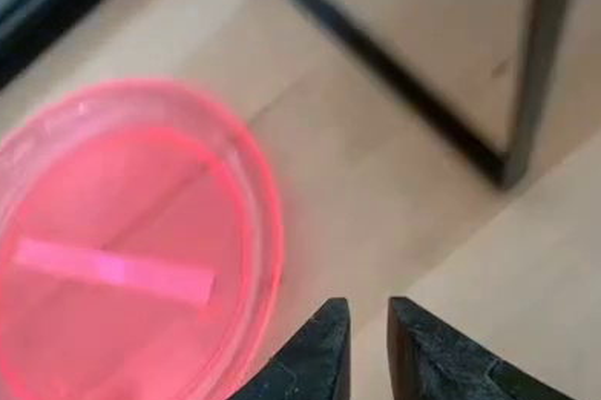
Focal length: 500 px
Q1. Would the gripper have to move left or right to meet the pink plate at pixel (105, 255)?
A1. left

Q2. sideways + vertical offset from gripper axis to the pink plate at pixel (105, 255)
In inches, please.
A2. left by 4.1 inches; down by 1.0 inches

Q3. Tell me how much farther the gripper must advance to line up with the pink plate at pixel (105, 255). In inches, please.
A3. approx. 3.9 inches

